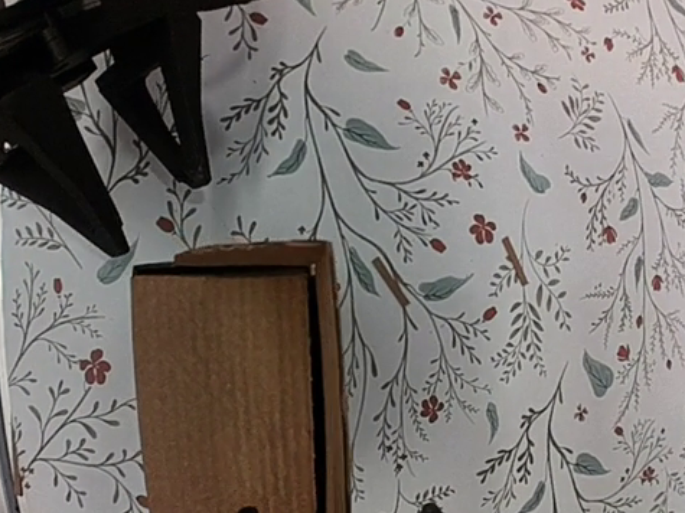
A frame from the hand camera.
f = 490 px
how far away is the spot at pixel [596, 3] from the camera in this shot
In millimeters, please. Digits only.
305
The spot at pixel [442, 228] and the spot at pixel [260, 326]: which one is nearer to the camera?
spot at pixel [260, 326]
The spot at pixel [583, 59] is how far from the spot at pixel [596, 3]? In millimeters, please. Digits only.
60
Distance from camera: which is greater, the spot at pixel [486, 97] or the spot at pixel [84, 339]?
spot at pixel [486, 97]
